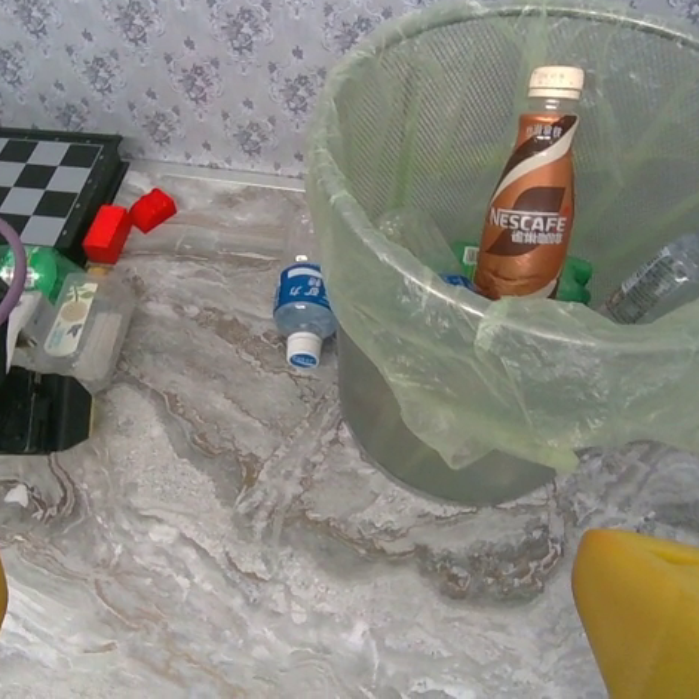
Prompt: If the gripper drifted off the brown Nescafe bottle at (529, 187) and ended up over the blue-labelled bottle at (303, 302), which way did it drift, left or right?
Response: Left.

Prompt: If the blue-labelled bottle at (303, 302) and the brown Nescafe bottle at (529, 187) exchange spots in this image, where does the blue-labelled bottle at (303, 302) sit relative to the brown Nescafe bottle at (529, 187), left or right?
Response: Right.

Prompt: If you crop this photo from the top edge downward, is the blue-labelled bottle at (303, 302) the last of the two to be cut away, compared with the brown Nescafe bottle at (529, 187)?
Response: Yes.

